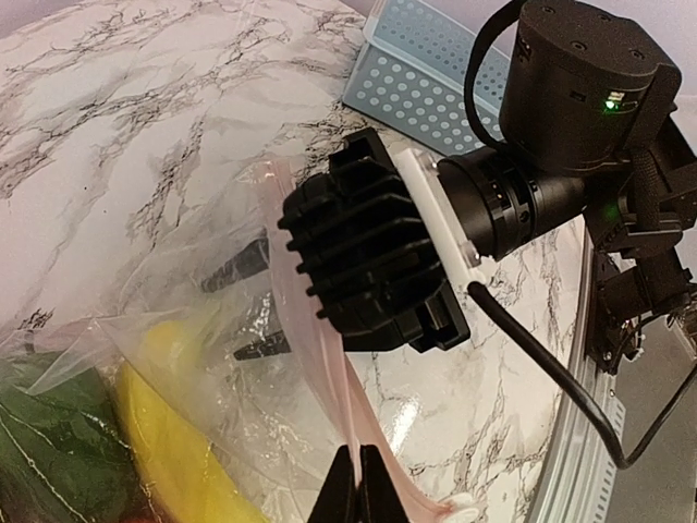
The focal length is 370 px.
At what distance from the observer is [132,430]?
16.3cm

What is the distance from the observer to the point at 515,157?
156mm

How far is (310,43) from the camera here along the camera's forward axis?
1.275ft

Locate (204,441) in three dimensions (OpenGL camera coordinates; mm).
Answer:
(-84, -97, -178)

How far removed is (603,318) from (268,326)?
1.321ft

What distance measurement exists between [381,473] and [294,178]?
0.25m

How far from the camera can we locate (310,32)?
399 mm

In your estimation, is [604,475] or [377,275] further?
[604,475]

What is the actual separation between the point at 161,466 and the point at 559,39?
26.2 cm

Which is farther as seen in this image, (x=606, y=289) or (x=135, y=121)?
(x=606, y=289)

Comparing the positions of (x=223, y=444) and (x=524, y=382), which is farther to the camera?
(x=524, y=382)

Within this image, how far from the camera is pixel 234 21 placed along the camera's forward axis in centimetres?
35.2

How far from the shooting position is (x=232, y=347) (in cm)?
21.5

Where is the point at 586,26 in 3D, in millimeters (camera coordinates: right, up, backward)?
(87, 91, -98)

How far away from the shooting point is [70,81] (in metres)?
0.23

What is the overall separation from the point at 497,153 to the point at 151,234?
215 millimetres

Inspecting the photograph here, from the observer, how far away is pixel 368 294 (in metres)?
0.14

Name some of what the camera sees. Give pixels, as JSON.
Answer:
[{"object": "pink zip strip", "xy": [343, 406]}]
